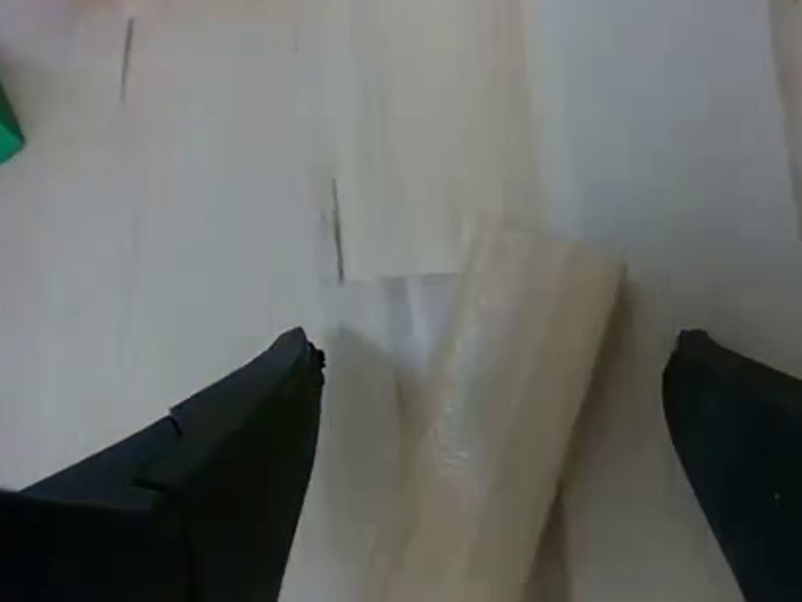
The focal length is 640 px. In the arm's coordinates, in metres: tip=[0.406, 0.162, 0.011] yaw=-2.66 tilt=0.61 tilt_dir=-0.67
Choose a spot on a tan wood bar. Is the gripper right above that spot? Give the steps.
Tan wood bar: at (508, 410)
Going straight down, the gripper lands at: (489, 366)
Error right in the picture ≈ 0.005 m
Error up in the picture ≈ -0.007 m
Picture right, in the arm's axes = (cos(yaw), sin(yaw)) = (cos(-2.66), sin(-2.66)) = (-0.886, -0.463)
Picture up, in the arm's axes = (-sin(yaw), cos(yaw)) = (0.463, -0.886)
Move = error right × picture right + error up × picture up = 0.005 × (-0.886, -0.463) + (-0.007) × (0.463, -0.886) = (-0.008, 0.004) m
New position = tip + move = (0.406, 0.162) + (-0.008, 0.004) = (0.398, 0.166) m
Distance to move = √((-0.008)² + 0.004²) = 0.009 m
Lined up (within 0.02 m)? 0.009 < 0.02, so yes
